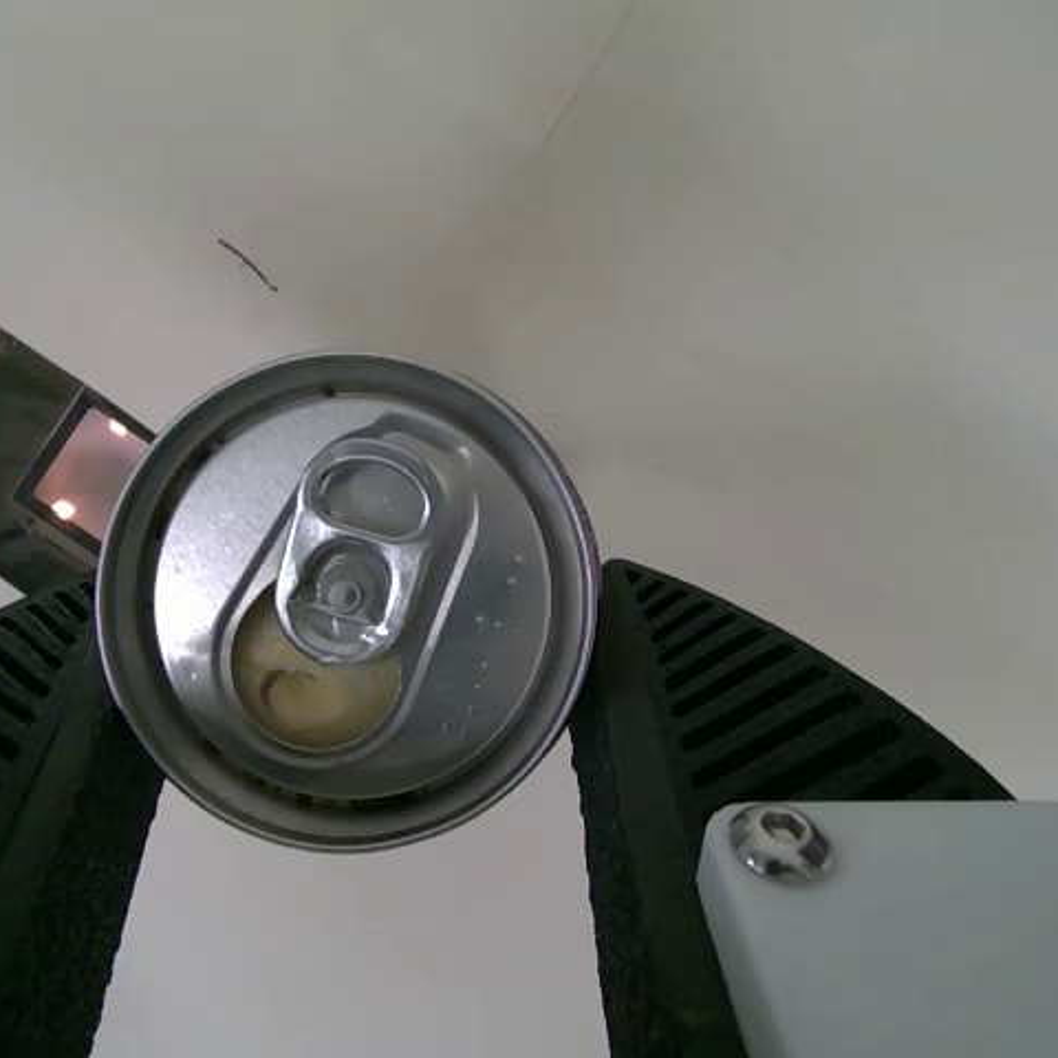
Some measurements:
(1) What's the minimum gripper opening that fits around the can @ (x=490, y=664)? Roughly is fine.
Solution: About 0.06 meters.
